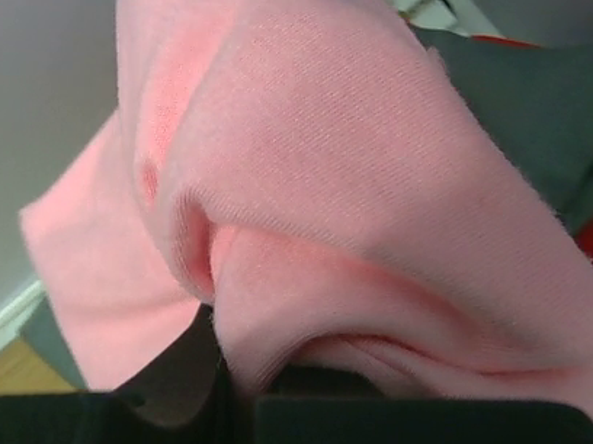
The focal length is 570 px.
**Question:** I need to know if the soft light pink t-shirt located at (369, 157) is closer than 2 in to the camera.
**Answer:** no

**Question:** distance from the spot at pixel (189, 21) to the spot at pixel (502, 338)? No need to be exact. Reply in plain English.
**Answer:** About 3 in.

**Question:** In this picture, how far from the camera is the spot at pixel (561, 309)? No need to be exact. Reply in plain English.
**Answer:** I'd estimate 4 in.

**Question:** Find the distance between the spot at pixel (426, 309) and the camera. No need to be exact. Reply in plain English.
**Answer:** 4 in from the camera.

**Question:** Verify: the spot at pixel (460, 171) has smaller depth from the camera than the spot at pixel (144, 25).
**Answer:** yes

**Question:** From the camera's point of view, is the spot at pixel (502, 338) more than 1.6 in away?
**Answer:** yes

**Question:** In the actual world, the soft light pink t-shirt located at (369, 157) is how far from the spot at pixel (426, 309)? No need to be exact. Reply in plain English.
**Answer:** Close to 1 in.

